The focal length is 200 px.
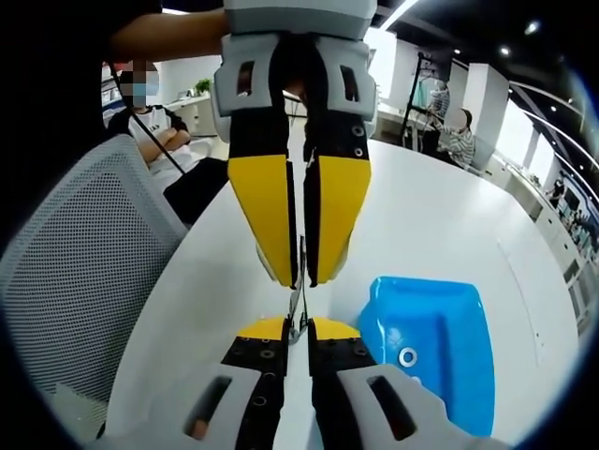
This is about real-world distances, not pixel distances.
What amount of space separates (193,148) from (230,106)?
1.019m

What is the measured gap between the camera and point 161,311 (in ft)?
0.480

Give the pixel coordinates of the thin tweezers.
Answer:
[297,304]

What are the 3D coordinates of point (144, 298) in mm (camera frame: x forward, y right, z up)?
(173, -190, -85)

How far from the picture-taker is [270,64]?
68 millimetres

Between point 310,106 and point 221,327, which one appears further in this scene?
point 221,327

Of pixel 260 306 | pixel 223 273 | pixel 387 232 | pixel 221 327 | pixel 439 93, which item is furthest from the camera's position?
pixel 439 93

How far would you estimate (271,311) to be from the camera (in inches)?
6.58

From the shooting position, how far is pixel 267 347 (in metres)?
0.073

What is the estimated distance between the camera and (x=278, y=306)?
0.172 m

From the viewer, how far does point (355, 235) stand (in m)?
0.251

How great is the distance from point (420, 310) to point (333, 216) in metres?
0.165

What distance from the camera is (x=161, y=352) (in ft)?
0.385

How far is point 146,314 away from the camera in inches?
5.48

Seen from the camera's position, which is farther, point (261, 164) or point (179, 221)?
point (179, 221)

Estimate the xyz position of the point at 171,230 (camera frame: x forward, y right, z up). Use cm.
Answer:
(21.5, -16.6, -0.2)

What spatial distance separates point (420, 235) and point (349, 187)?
255 mm

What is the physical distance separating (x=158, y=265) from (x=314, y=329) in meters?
0.212
